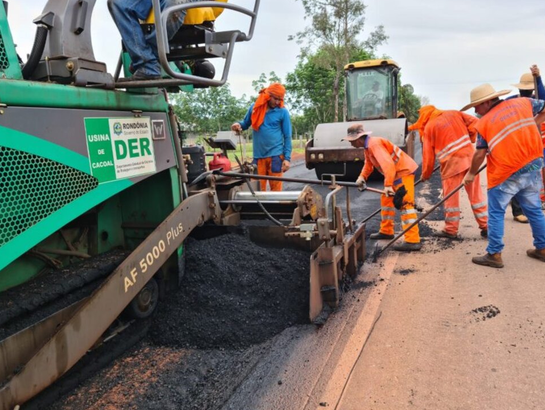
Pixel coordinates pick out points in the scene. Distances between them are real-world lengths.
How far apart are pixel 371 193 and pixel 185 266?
260 inches

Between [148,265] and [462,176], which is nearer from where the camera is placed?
[148,265]

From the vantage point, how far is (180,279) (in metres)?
3.30

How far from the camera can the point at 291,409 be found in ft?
7.66

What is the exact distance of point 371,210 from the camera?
743 centimetres

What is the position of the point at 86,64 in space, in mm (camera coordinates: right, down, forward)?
(-986, -744, 2345)

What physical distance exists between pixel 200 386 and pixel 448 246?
3.67 m

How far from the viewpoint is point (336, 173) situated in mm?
10136

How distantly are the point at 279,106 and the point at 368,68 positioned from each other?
758 cm

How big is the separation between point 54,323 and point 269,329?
1438 millimetres

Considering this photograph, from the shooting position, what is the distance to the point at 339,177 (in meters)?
10.2

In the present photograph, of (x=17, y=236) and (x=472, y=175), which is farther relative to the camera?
(x=472, y=175)

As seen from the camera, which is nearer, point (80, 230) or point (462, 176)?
point (80, 230)

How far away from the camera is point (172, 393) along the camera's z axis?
8.21ft

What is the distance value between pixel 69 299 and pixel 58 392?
538mm

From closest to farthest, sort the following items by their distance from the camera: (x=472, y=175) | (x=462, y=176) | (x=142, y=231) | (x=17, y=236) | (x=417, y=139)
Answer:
(x=17, y=236) → (x=142, y=231) → (x=472, y=175) → (x=462, y=176) → (x=417, y=139)

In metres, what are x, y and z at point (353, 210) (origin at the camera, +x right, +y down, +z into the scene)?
(1.38, 0.10, 7.44)

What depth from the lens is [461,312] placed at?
11.0 ft

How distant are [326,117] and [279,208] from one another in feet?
102

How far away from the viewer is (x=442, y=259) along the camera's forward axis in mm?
4727

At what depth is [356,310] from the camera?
138 inches

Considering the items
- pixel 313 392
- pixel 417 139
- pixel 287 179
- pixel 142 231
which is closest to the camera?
pixel 313 392

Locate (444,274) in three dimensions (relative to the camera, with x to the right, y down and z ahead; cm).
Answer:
(166, 67, 423)
